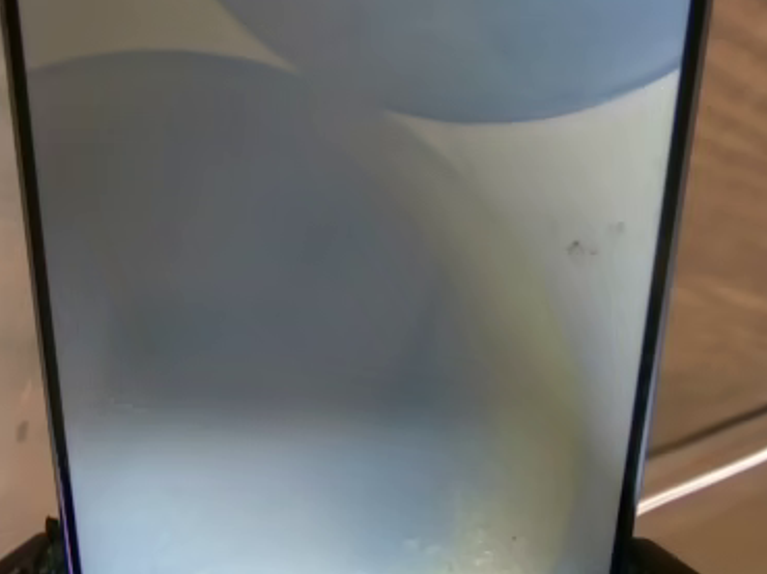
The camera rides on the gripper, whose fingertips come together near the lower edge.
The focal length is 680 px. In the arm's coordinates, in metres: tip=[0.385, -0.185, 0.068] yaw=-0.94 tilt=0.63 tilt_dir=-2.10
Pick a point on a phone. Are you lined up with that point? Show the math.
Phone: pixel (353, 146)
Where the gripper would land if lowered straight down: (341, 569)
Offset right in the picture ~ 0.010 m
Offset up in the picture ~ 0.048 m
Picture right, in the arm's axes = (cos(yaw), sin(yaw)) = (cos(-0.94), sin(-0.94)) = (0.590, -0.808)
Picture up, in the arm's axes = (-sin(yaw), cos(yaw)) = (0.808, 0.590)
Move = offset right * picture right + offset up * picture up = 0.010 * (0.590, -0.808) + 0.048 * (0.808, 0.590) = (0.045, 0.020) m
Goal = tip + move = (0.385, -0.185) + (0.045, 0.020) = (0.430, -0.165) m
Distance to move = sqrt(0.045**2 + 0.020**2) = 0.049 m
Lined up (within 0.02 m)? 0.049 >= 0.02, so no
